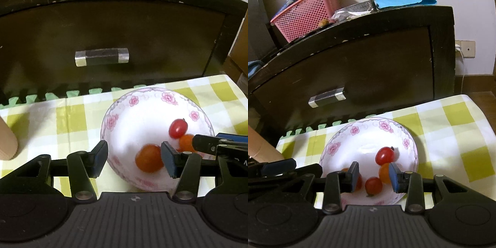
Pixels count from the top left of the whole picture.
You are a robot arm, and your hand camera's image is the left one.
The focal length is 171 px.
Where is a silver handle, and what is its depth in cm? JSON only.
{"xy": [101, 57], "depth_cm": 27.2}
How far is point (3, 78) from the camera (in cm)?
26.4
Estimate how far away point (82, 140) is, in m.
0.275
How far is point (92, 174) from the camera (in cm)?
10.2
